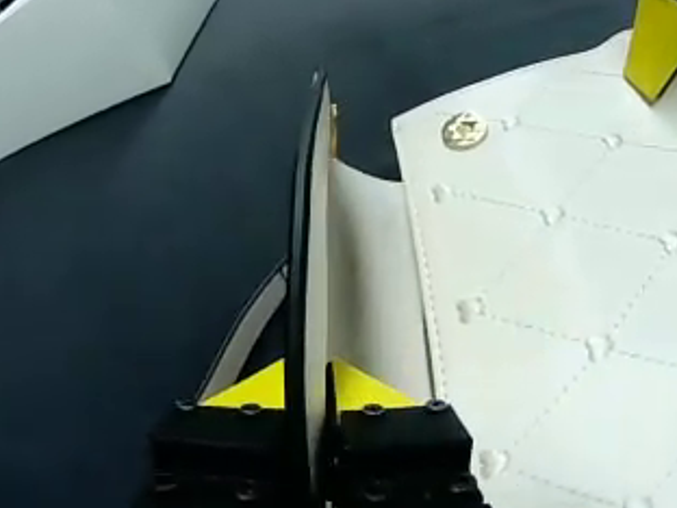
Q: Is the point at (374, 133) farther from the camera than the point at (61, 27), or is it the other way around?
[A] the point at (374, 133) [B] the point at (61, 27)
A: B
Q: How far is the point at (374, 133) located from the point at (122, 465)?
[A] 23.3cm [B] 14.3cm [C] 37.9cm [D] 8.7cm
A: A
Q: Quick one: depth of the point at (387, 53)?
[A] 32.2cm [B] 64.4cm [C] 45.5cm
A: A
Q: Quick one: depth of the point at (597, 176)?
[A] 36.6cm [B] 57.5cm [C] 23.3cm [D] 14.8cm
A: D
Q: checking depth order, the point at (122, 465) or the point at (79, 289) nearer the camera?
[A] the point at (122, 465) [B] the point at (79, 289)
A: A
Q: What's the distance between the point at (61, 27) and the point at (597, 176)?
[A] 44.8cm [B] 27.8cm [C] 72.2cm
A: A
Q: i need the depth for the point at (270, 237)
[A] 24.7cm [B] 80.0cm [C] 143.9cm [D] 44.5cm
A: A
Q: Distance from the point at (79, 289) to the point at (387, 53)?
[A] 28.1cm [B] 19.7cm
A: A
